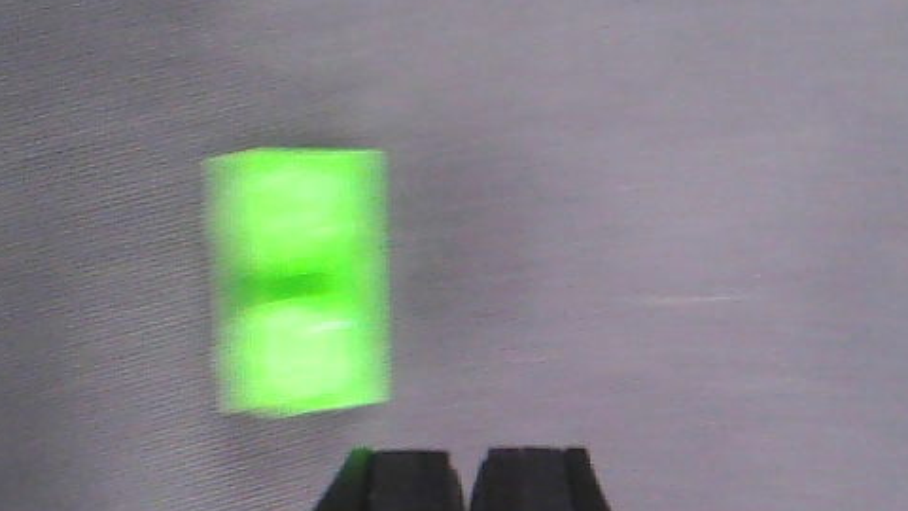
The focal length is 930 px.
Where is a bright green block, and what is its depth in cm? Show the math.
Location: (294, 212)
Opposite edges: (295, 149), (299, 410)
Size in pixels = √((299 - 295)² + (410 - 149)²) = 261 px
True size ≈ 5.7 cm
Distance from the camera = focal length · true size / size in pixels = 930 · 5.7 / 261 = 20.3 cm
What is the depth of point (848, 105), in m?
0.251
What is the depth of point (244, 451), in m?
0.258
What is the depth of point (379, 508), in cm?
9.9
